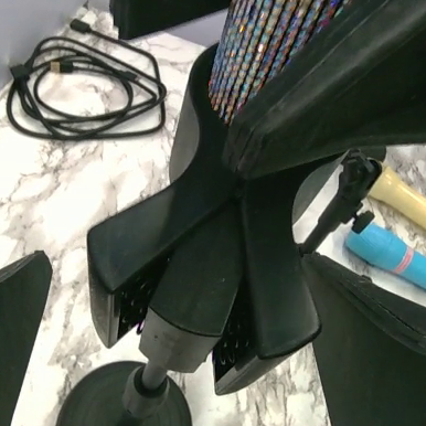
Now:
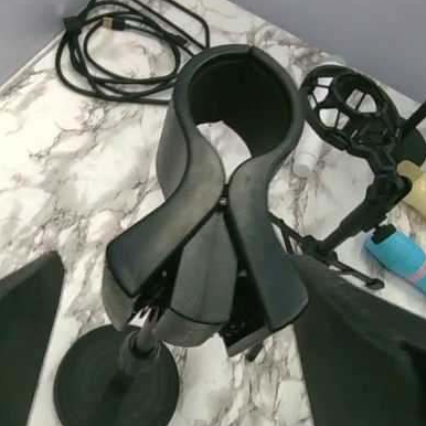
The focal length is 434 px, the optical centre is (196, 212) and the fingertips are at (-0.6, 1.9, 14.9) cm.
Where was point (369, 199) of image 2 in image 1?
[342, 186]
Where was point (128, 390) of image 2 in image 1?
out of view
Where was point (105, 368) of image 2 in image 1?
[109, 411]
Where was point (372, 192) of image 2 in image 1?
[345, 179]
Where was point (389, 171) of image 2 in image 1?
[356, 157]
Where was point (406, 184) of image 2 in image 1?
[376, 168]
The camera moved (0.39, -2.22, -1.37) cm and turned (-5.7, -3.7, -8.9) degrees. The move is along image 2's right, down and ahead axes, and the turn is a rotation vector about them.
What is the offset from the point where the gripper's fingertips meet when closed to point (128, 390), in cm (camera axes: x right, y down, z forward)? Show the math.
Same point in image 1: out of view, so can't triangulate
Depth by eye ≈ 37.5 cm
Right of the camera = (x - centre x) · depth / focal length = (128 - 196) · 37.5 / 434 = -5.9 cm
Down from the camera = (y - centre y) · depth / focal length = (390 - 212) · 37.5 / 434 = 15.4 cm
Offset = (right, down, depth) - fingertips = (-5.9, 15.4, 37.5) - (-0.6, 1.9, 14.9) = (-5.3, 13.5, 22.6) cm
Is that point where the fingertips would close? no
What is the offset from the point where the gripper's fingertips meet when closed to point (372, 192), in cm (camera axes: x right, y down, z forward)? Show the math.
Same point in image 1: (345, 179)
Lens distortion: small
Corrected for the turn = (345, 179) rotated by (5.7, 3.7, 8.9) degrees = (386, 161)
Parallax in y = 161 - 192 = -31 px
Pixels from centre = 161 - 212 = -51 px
Depth = (focal length · move down - pixels from centre · move ahead) / parallax = (434 · (-2.22) - (-51) · (-1.37)) / (-31) = (-963.48 - 69.87) / (-31) = -1033.35 / (-31) = 33.3 cm
Right of the camera ≈ 13.6 cm
Down from the camera ≈ -1.6 cm
Offset = (right, down, depth) - fingertips = (13.6, -1.6, 33.3) - (-0.6, 1.9, 14.9) = (14.2, -3.5, 18.4) cm
Is that point where the fingertips would close? no
